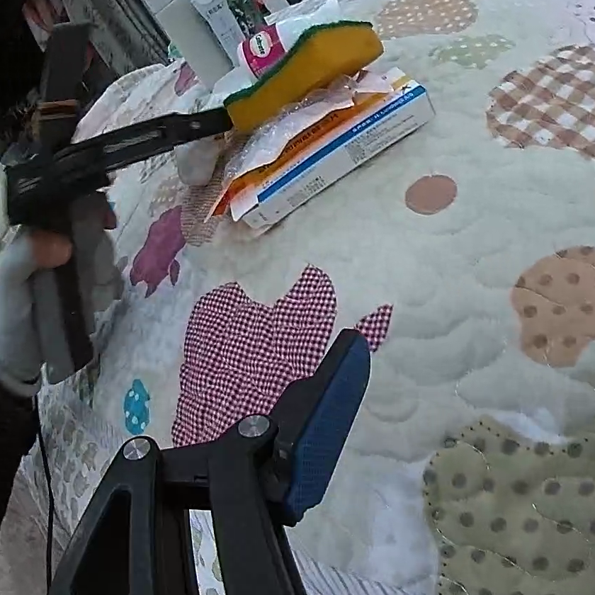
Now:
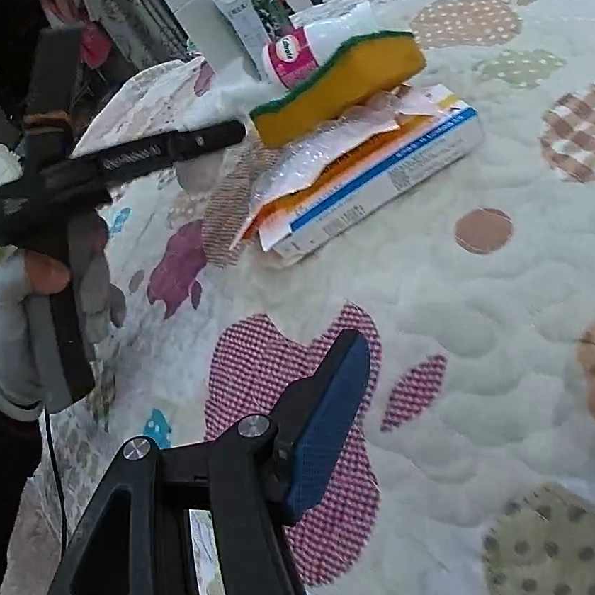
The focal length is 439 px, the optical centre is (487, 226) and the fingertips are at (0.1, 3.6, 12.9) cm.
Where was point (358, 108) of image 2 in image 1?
[320, 90]
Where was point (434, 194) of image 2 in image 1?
[387, 165]
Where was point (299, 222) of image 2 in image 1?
[266, 193]
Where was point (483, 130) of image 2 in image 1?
[434, 107]
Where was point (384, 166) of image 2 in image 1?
[342, 140]
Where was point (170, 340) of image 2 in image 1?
[150, 314]
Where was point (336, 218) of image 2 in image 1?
[299, 189]
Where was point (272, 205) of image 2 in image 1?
[241, 181]
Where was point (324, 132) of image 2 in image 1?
[289, 113]
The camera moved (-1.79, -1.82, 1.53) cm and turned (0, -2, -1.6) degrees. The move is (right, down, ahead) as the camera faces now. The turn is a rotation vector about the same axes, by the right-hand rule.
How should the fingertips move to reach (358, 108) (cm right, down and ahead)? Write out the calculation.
Same point in image 1: (320, 90)
Lens distortion: too large to triangulate
Depth by eye ≈ 21.9 cm
Right of the camera ≈ -6.8 cm
Down from the camera ≈ -6.3 cm
Offset = (right, down, depth) - fingertips = (-6.8, -6.3, 21.9) - (0.1, 3.6, 12.9) = (-6.9, -9.9, 9.0) cm
Between the fingers? no
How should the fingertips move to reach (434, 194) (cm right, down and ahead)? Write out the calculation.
Same point in image 1: (387, 165)
Lens distortion: small
Without the rotation = (387, 165) rotated by (0, 2, 1.6) degrees = (405, 163)
Shift in y = 163 - 194 = -31 px
Pixels from centre = 163 - 226 = -63 px
Depth = (focal length × move down - pixels from centre × move ahead) / shift = (439 × (-1.82) - (-63) × 1.53) / (-31) = (-798.98 - (-96.39)) / (-31) = -702.59 / (-31) = 22.7 cm
Right of the camera = (x - centre x) × depth / focal length = (434 - 487) × 22.7 / 439 = -2.7 cm
Down from the camera = (y - centre y) × depth / focal length = (194 - 226) × 22.7 / 439 = -1.7 cm
Offset = (right, down, depth) - fingertips = (-2.7, -1.7, 22.7) - (0.1, 3.6, 12.9) = (-2.8, -5.3, 9.8) cm
Between the fingers? no
